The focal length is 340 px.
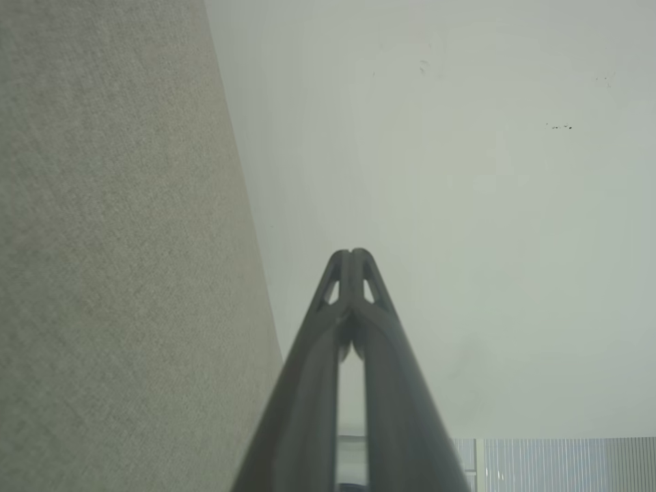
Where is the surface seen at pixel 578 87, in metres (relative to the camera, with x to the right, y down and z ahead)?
(0.401, -0.255, 0.481)

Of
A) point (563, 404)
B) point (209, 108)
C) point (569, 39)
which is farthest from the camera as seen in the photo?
point (563, 404)

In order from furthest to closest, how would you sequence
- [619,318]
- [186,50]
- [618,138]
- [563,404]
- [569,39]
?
[563,404], [619,318], [618,138], [569,39], [186,50]

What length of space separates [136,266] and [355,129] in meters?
0.458

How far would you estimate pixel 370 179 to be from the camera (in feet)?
2.034

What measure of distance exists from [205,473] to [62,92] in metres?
0.276

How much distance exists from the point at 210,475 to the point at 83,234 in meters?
0.225

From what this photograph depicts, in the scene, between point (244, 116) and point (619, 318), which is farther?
point (619, 318)

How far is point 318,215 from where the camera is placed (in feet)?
2.233

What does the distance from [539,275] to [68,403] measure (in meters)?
0.805

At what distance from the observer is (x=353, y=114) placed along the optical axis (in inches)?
21.84

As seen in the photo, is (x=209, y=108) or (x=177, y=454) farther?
(x=209, y=108)

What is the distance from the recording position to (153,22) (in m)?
0.201

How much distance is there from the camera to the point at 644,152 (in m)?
0.519

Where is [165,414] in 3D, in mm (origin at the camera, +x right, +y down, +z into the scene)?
(-103, 107, 223)

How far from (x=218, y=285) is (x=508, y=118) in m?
0.522

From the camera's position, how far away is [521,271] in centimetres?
70.5

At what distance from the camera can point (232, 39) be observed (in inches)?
20.20

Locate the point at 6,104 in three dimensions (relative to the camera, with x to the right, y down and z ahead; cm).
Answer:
(-11.7, -5.2, 12.5)

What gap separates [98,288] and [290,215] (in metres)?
0.526

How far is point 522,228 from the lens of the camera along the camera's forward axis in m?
0.643

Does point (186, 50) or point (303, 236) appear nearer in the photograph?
point (186, 50)

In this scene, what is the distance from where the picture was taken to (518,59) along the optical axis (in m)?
0.472
